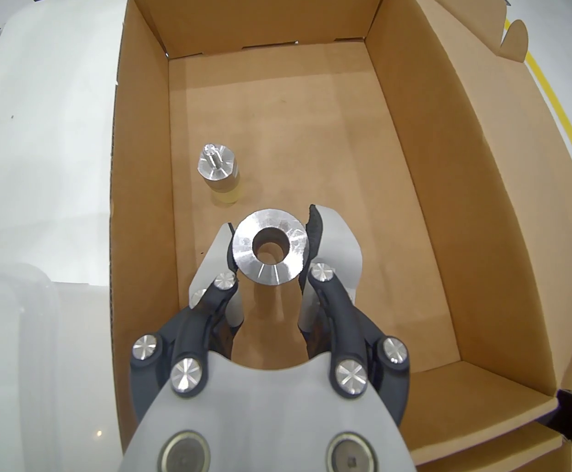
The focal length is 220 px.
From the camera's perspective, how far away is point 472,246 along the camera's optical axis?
0.14 metres

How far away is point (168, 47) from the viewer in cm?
18.7

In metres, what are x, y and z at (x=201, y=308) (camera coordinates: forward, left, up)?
(0.077, 0.030, -0.025)

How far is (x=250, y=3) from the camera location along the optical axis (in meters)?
0.17

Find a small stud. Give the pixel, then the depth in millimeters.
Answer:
(218, 172), 132 millimeters

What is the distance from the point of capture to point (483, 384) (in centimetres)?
12.9

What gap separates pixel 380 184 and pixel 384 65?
116 mm

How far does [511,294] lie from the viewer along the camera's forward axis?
121 mm

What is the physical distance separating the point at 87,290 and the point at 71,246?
4.0 cm

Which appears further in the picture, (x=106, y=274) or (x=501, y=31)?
(x=501, y=31)

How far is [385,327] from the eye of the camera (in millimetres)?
164

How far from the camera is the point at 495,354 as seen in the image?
13.5 centimetres

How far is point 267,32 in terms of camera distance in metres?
0.19

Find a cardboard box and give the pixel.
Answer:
[406,174]

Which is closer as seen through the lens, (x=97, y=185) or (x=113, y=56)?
(x=97, y=185)

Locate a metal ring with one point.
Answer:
(250, 247)

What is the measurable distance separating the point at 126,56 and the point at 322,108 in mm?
155

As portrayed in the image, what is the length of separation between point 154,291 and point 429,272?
19.7 centimetres

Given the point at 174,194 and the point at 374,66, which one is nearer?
the point at 174,194

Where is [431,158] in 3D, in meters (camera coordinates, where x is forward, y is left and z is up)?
(0.162, -0.111, 0.058)
